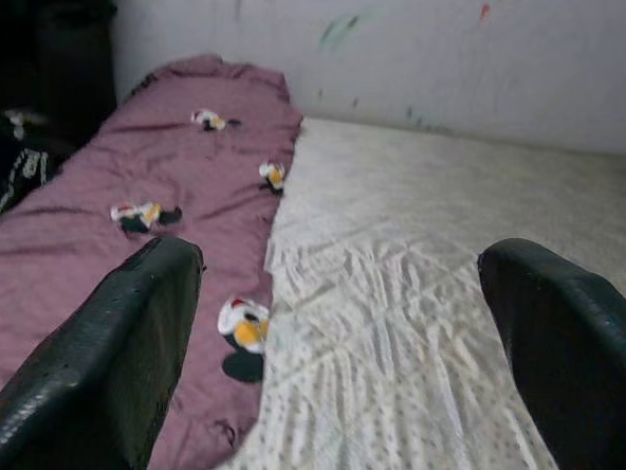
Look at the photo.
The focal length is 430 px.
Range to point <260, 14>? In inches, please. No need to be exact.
50 inches

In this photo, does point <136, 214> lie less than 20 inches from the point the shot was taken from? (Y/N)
N

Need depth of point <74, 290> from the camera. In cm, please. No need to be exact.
59 centimeters

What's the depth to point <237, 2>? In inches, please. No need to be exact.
50 inches

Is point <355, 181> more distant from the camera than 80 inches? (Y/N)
N

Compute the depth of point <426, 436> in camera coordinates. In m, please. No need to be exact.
0.51 meters

